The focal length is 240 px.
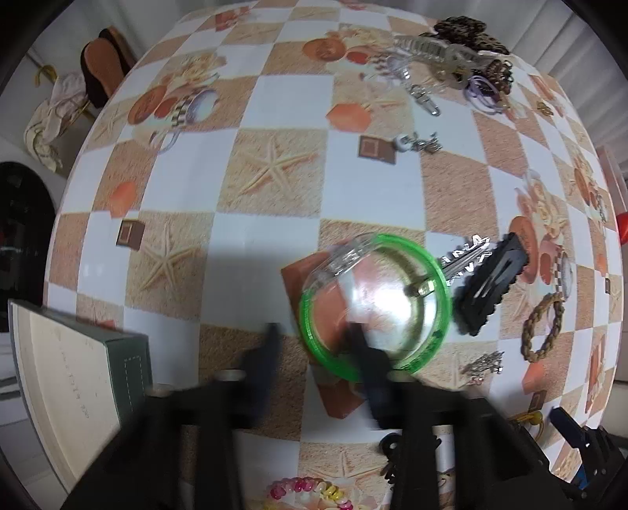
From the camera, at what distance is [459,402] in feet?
0.187

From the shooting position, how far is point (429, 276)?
12.4 centimetres

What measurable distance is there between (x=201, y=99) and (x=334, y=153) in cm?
12.6

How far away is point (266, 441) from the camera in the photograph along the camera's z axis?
4.59 inches

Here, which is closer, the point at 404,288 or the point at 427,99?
the point at 404,288

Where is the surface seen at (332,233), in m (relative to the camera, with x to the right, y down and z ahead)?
(0.009, -0.019, 0.134)

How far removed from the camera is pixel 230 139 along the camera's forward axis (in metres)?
0.142

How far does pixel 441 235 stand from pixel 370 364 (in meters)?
0.095

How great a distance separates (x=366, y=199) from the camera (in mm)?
137

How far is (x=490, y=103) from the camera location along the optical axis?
0.156m

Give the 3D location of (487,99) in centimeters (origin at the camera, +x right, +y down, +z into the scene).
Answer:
(17.6, -17.3, 15.6)

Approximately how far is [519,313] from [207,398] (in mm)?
193

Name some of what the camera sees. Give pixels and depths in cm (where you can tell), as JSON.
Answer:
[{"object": "green bangle", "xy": [373, 302]}, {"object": "black hair clip", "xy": [491, 283], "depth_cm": 12.3}, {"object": "open pale box", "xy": [67, 388]}]

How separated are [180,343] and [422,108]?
0.791ft

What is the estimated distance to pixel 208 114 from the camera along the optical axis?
14.5 cm

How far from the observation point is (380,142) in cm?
14.3

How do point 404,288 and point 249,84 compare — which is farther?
point 249,84
